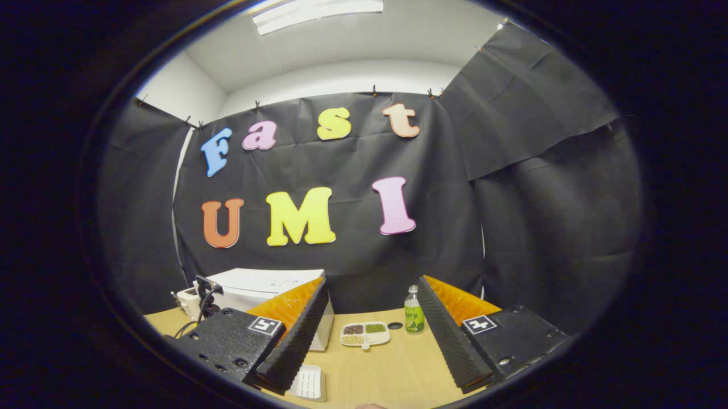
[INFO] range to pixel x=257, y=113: 94.5cm
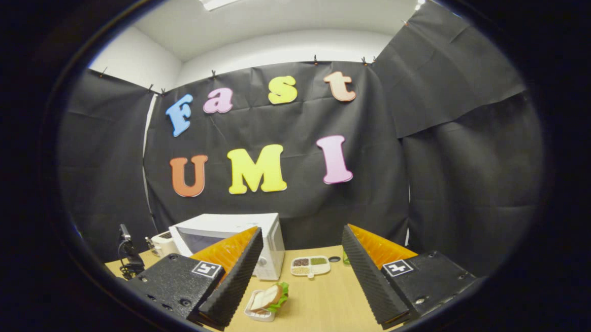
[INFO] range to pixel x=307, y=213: 88.9cm
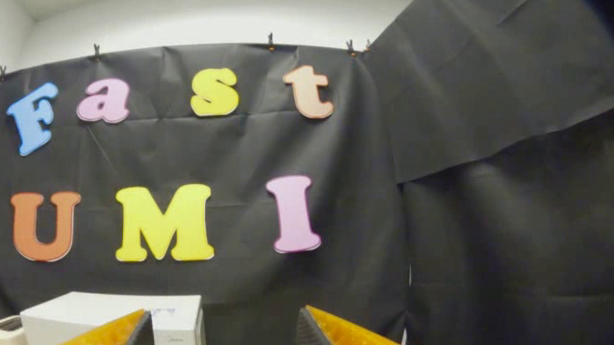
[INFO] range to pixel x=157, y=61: 111.5cm
